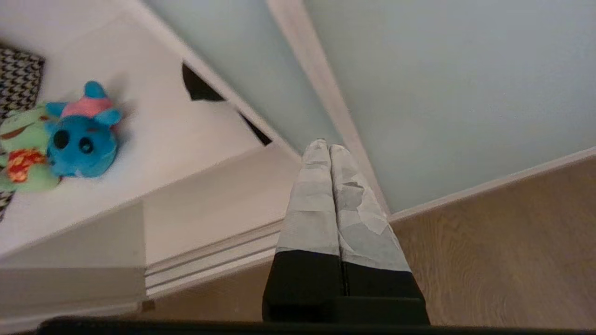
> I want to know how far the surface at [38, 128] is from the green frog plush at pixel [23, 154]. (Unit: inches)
roughly 2 in
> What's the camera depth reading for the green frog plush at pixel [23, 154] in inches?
roughly 22 in
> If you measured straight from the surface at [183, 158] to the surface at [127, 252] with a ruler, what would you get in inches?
roughly 26 in
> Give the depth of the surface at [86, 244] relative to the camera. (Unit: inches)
roughly 34 in
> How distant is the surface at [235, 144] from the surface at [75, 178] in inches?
roughly 14 in
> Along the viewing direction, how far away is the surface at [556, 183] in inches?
roughly 32 in
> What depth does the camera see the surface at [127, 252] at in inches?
roughly 39 in
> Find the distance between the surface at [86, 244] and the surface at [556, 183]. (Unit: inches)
roughly 53 in
